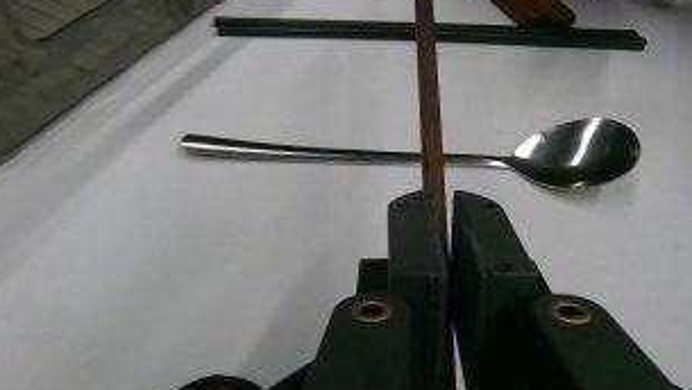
Seen from the camera, the brown wooden chopstick at (427,78) lies at a depth of 0.126 meters.
Point (631,14) is at a depth of 0.295 meters.
The depth of point (76,150) is 0.196 meters.
From where the picture was taken, point (280,350) is about 0.152 meters away.
Taking depth into account, point (277,212) and the brown wooden chopstick at (427,78) are 0.083 meters apart.
